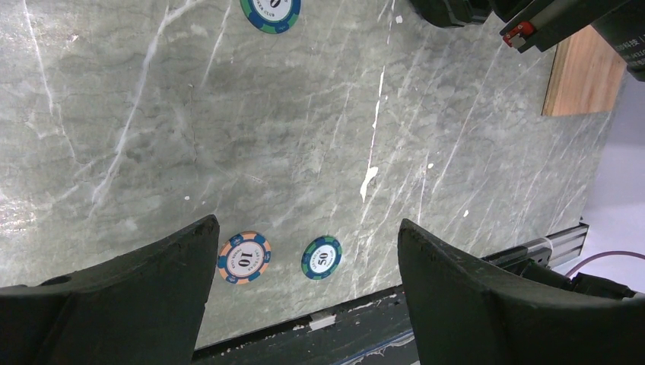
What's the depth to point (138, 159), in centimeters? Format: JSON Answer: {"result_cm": 18.4}
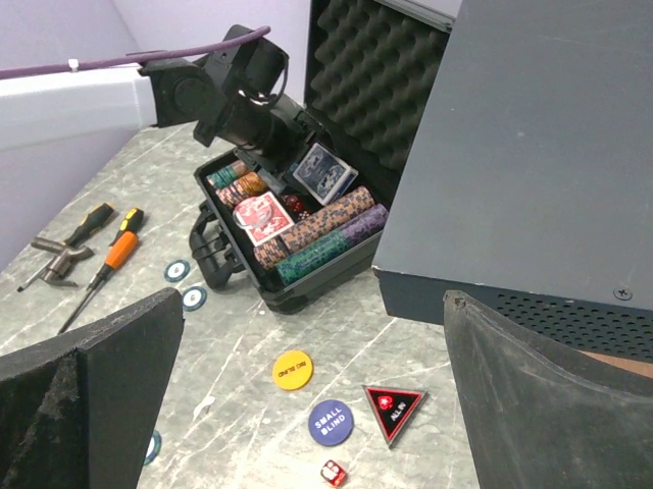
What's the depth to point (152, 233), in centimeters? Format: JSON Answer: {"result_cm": 73.4}
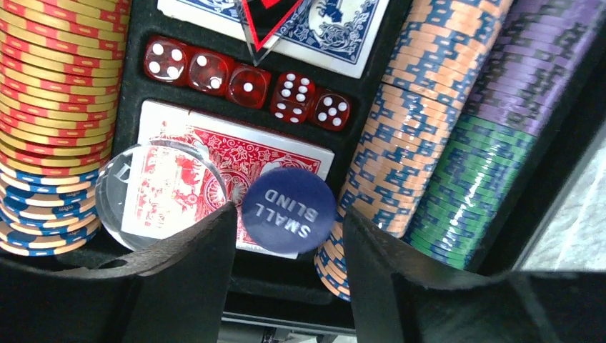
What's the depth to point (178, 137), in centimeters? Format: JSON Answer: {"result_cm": 13.9}
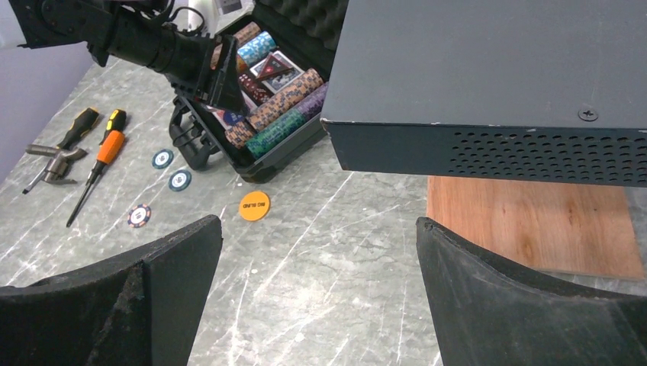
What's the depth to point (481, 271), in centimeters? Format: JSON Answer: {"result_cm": 8.4}
